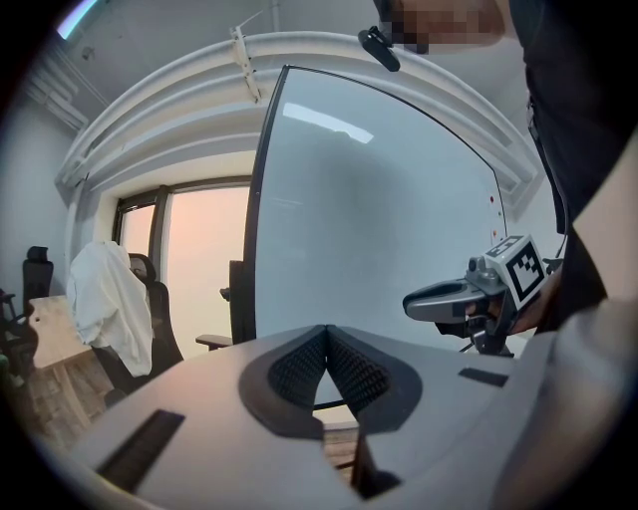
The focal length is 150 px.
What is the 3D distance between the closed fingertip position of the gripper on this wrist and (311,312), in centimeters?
15.4

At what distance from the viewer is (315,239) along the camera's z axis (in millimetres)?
260

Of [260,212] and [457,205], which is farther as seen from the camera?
[457,205]

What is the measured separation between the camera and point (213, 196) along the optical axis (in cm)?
101.3

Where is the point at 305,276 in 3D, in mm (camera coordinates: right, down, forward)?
(-26, 38, 254)

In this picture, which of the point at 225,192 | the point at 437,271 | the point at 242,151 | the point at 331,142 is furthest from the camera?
the point at 225,192

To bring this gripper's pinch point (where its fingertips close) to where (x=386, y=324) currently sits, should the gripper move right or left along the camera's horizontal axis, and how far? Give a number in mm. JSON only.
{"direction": "right", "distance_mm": 131}

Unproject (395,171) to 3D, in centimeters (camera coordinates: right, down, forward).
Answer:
(17.7, -19.7, 31.2)

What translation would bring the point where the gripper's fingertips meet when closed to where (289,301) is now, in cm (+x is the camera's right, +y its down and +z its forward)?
(-6.1, 2.7, 13.7)

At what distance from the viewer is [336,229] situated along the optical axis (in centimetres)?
26.9

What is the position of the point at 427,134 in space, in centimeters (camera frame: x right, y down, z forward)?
(36.0, -40.7, 36.7)

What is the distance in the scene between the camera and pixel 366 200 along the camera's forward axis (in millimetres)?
286

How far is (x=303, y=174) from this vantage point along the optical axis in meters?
0.258

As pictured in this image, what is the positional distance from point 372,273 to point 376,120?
1.327 ft

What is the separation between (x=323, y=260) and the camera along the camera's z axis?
0.262m

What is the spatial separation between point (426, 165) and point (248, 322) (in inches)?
22.73

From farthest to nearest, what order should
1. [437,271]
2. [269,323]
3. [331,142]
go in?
[437,271] > [331,142] > [269,323]

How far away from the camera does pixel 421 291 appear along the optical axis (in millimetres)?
198

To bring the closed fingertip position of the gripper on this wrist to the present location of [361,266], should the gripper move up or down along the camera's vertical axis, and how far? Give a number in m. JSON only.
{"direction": "up", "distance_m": 0.030}

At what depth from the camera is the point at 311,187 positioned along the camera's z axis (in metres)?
0.261

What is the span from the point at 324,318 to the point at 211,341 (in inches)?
29.44

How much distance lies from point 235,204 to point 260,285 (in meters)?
1.062

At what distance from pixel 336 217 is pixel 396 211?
0.144 metres

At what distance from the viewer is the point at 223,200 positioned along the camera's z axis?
3.356 ft

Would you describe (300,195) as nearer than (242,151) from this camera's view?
Yes

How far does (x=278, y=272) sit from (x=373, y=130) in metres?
0.402

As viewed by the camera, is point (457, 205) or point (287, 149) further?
point (457, 205)
